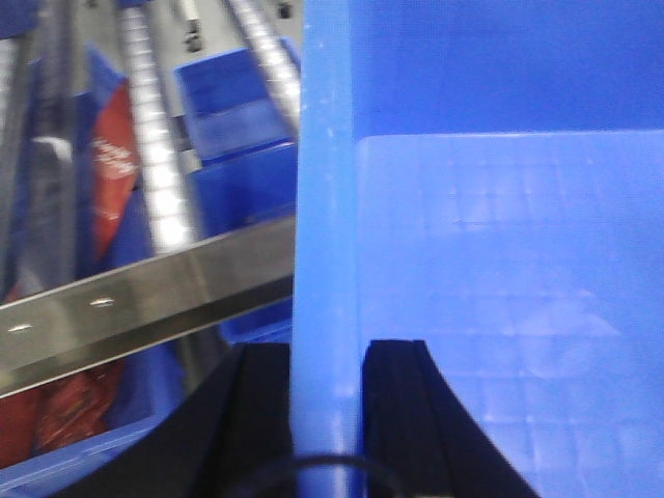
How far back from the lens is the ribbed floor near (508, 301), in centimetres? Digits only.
28.1
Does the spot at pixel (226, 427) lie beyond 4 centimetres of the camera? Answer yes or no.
yes
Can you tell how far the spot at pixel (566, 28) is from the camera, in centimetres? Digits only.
26.9
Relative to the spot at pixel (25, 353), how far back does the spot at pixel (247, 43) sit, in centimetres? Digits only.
26.9
